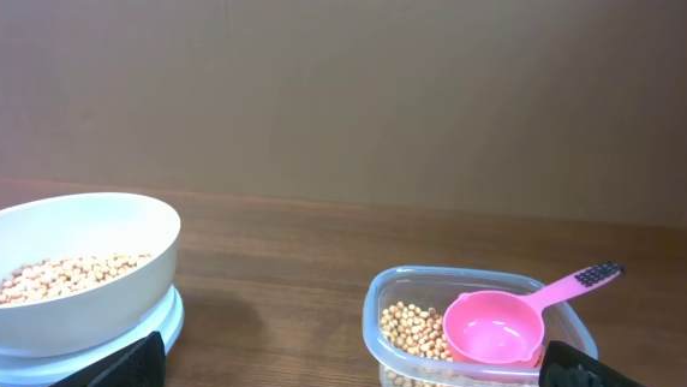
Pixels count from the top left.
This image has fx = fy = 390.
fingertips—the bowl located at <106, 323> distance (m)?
0.248 m.
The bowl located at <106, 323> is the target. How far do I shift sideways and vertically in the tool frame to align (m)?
0.174 m to the left, 0.109 m down.
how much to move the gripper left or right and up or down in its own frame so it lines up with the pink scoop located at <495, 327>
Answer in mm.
118 mm to the right, 150 mm down.
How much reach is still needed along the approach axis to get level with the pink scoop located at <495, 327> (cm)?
18.7 cm.
